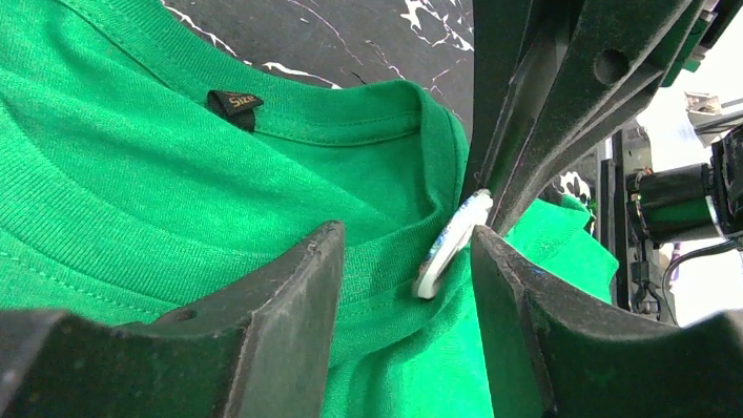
**In a straight line, how far is the black size tag seen at (232, 105) from the fingertips? [mm]**
71 millimetres

